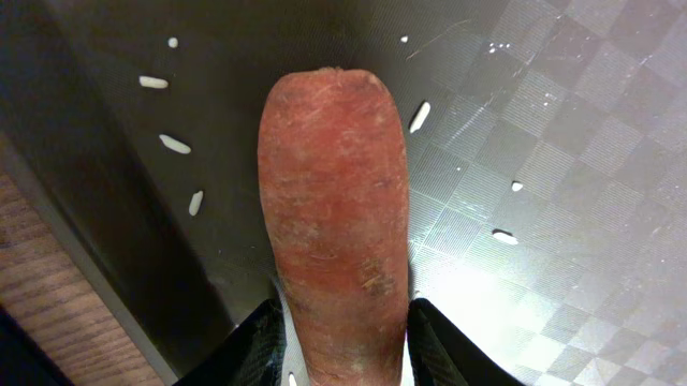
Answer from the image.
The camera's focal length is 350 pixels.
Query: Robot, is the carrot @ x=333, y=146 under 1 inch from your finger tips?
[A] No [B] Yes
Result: [A] No
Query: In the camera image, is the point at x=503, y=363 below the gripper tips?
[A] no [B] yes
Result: [B] yes
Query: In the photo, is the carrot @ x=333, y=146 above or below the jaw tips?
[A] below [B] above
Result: [B] above
